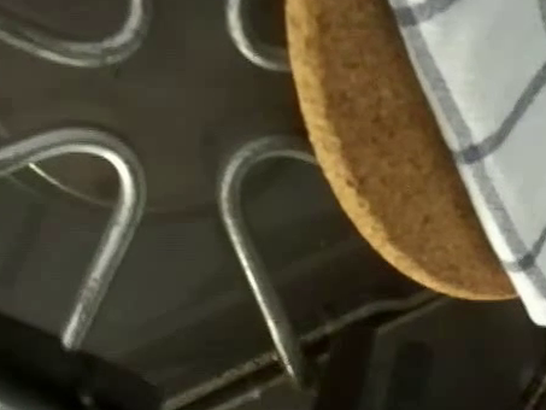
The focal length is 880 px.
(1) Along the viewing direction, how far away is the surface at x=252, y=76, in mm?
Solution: 270 mm
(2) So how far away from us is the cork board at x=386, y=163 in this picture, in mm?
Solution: 218 mm
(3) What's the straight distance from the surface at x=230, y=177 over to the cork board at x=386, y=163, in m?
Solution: 0.048 m
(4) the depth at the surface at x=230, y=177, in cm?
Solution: 24.6 cm
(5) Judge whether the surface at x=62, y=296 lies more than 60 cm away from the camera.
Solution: no
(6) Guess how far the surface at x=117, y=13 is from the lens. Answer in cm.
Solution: 25.7 cm
